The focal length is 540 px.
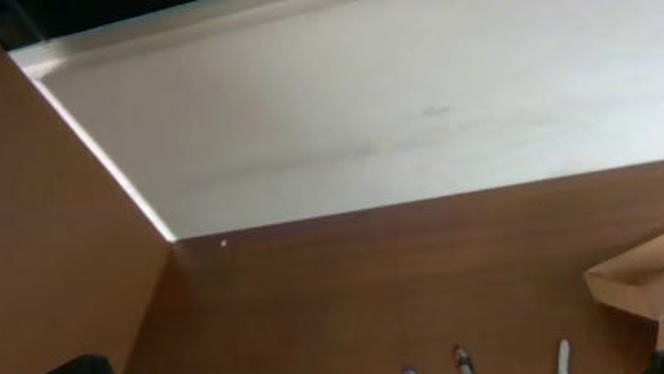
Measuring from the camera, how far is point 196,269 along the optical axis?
3.080 feet

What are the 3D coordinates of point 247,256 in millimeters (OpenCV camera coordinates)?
(-139, 117, 921)

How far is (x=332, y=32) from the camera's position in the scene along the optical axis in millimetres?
690

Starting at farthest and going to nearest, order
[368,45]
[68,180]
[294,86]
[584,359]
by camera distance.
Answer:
[68,180]
[294,86]
[368,45]
[584,359]

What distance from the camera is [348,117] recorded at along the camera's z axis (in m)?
0.780

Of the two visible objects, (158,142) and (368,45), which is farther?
(158,142)

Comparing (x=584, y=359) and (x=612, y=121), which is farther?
(x=612, y=121)

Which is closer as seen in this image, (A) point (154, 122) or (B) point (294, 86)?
(B) point (294, 86)

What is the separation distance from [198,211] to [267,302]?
0.725 feet

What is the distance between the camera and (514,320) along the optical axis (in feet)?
2.215

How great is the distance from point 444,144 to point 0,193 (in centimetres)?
59.0

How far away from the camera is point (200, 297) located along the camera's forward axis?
2.923 ft

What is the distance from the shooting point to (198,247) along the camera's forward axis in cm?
97.6

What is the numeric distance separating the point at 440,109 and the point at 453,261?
0.727 feet

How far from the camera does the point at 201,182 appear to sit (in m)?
0.899

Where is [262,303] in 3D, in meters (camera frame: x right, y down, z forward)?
(-0.104, 0.180, 0.835)

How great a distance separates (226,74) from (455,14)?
318 millimetres

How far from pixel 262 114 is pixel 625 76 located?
508 millimetres

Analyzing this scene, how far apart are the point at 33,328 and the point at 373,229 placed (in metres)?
0.482

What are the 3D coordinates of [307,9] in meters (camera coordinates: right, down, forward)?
(-0.029, -0.221, 0.674)

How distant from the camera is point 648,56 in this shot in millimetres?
662

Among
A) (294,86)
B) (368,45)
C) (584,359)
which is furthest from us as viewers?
(294,86)

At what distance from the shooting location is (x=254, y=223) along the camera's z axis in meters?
0.959
